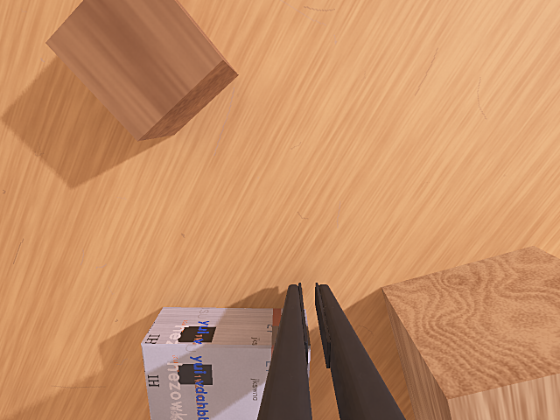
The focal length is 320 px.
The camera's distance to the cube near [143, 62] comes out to 3.2 inches.
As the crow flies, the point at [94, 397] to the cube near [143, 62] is 6.0 inches.
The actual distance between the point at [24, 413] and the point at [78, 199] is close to 4.5 inches.
